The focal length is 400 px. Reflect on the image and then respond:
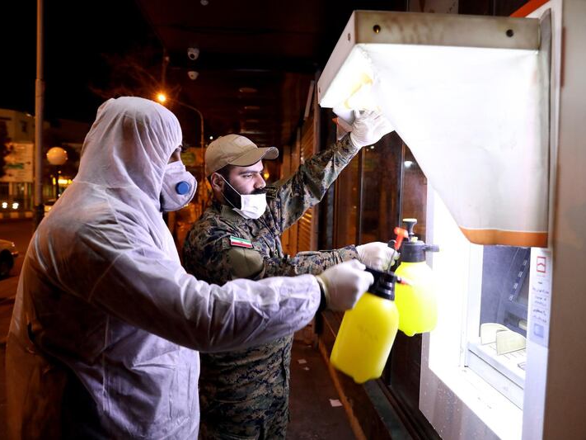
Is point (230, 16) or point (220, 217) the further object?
point (230, 16)

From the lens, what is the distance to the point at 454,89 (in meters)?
1.34

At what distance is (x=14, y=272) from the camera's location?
12596 millimetres

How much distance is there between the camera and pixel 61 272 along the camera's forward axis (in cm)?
139

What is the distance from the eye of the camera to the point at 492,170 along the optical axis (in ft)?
4.37

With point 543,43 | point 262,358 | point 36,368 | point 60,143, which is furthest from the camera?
point 60,143

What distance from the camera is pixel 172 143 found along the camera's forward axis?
70.5 inches

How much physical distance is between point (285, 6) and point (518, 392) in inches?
143

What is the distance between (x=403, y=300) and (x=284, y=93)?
6.12 metres

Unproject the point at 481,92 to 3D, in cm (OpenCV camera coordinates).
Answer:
(63, -42, 132)

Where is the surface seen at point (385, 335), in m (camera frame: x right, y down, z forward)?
(0.34, 0.42, 1.46)

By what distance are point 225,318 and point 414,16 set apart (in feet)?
3.67

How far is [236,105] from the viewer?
8.71 meters

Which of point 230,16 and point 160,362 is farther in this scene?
point 230,16

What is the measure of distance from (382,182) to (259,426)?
2.30 meters

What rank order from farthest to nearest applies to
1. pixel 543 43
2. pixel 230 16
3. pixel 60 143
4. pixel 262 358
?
1. pixel 60 143
2. pixel 230 16
3. pixel 262 358
4. pixel 543 43

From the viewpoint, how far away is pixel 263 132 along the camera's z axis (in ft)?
42.4

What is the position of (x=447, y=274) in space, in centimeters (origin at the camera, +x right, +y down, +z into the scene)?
(78, 27, 201)

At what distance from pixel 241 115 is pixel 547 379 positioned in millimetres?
9704

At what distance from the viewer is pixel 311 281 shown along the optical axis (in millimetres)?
1451

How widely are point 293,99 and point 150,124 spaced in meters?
6.27

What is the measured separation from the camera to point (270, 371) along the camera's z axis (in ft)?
8.35

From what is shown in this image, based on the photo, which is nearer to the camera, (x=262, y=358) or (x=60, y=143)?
(x=262, y=358)
